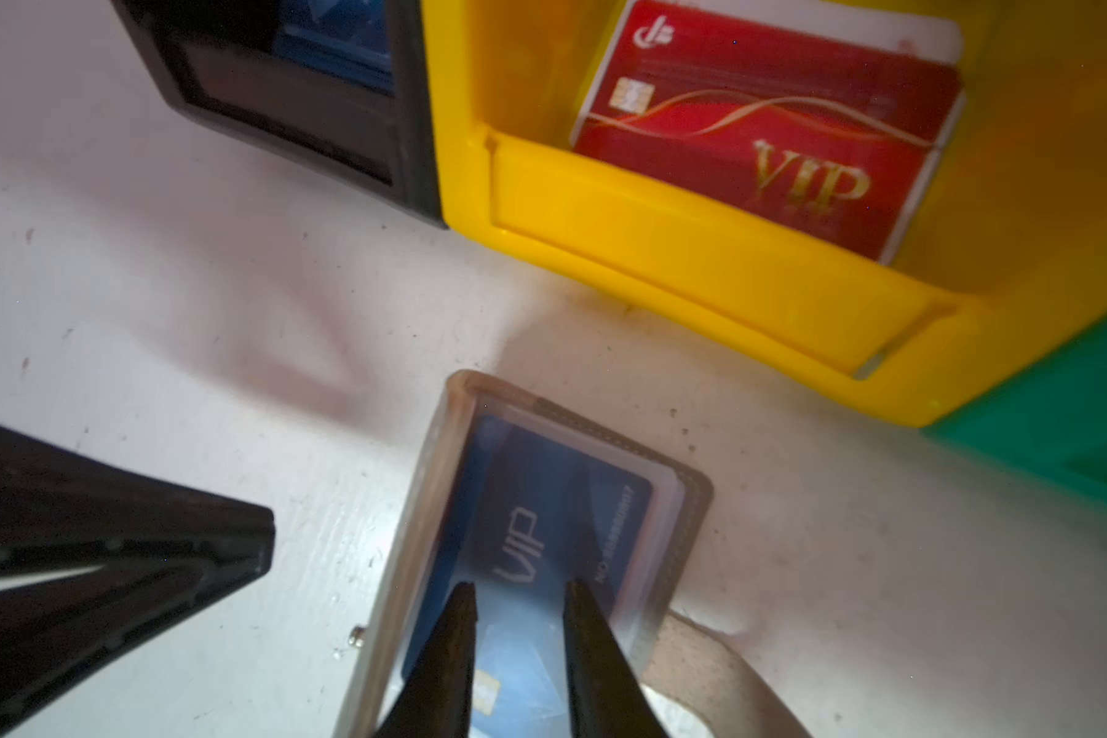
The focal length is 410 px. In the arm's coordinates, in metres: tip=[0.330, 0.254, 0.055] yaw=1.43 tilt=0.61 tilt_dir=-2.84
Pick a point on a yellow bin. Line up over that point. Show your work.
Yellow bin: at (688, 274)
Where the gripper would land: (546, 555)
Gap right in the image ≈ 0.039 m
Gap up in the image ≈ 0.069 m
Image right, in the arm's axes = (cos(yaw), sin(yaw)) = (cos(1.43), sin(1.43)) = (0.140, 0.990)
Image up, in the arm's axes = (-sin(yaw), cos(yaw)) = (-0.990, 0.140)
Move = gap right × image right + gap up × image up = 0.039 × (0.140, 0.990) + 0.069 × (-0.990, 0.140) = (-0.063, 0.048) m
New position = tip + move = (0.330, 0.254) + (-0.063, 0.048) = (0.267, 0.302) m
Distance to move = √((-0.063)² + 0.048²) = 0.079 m
Already lined up (within 0.02 m)? 0.079 ≥ 0.02, so no
